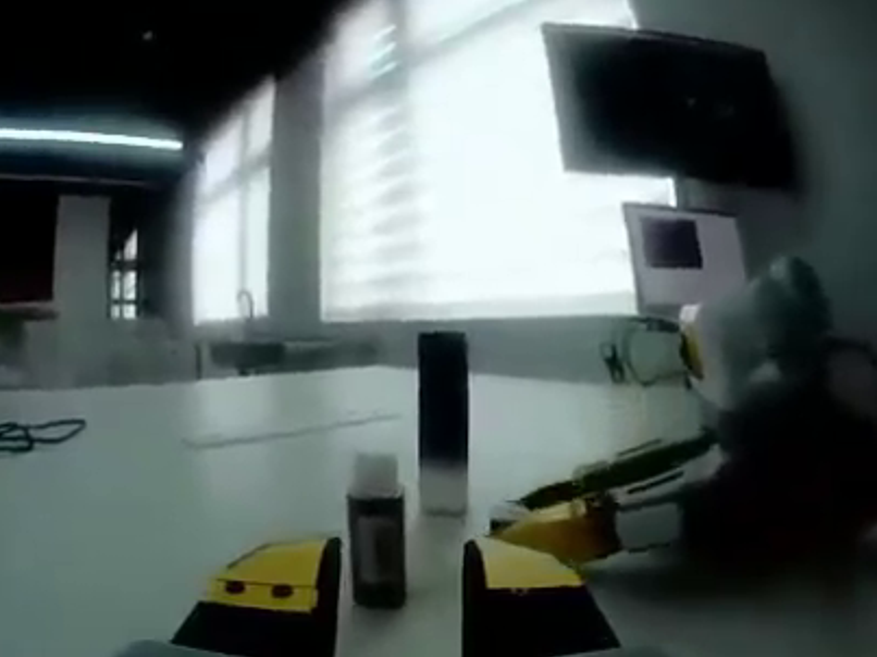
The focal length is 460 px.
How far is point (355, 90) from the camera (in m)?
2.150
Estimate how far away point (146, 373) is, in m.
1.250
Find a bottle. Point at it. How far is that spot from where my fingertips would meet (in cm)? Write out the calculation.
Where the fingertips would meet: at (369, 521), depth: about 12.4 cm
Bottle: at (375, 492), depth: about 18.2 cm
Forward = object depth - fingertip depth = 18.2 - 12.4 = 5.8 cm
Right of the fingertips: about 0.1 cm
Down from the fingertips: about 1.1 cm
Straight-line distance = sqrt(forward^2 + right^2 + down^2) = sqrt(5.8^2 + 0.1^2 + 1.1^2) = 5.9 cm
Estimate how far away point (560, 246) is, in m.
1.340
